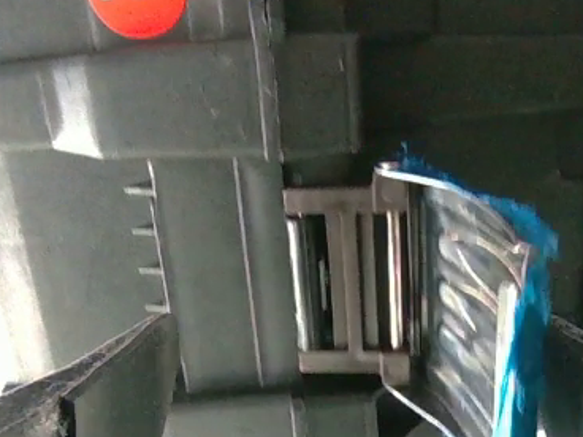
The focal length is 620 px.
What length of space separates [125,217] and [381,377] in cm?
9.9

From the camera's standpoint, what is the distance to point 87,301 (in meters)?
0.208

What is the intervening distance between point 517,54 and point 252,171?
0.090 meters

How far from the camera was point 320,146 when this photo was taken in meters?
0.182

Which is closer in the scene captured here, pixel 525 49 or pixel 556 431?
pixel 556 431

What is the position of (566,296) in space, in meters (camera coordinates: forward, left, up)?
(0.215, -0.100, -0.028)

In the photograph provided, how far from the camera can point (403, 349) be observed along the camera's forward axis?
18.7 centimetres

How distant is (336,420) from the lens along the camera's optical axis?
20.9 cm

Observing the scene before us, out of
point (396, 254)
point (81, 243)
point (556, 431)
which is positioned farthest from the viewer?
point (81, 243)

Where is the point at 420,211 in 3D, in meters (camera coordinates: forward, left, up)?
(0.169, -0.036, 0.002)

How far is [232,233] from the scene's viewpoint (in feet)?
0.642

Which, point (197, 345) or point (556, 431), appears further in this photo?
point (197, 345)

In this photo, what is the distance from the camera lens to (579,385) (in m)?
0.111

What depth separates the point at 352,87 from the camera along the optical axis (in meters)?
0.179

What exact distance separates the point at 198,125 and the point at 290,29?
0.038 meters

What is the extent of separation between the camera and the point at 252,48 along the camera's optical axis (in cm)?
17.8

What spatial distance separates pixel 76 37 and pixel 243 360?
0.111 meters
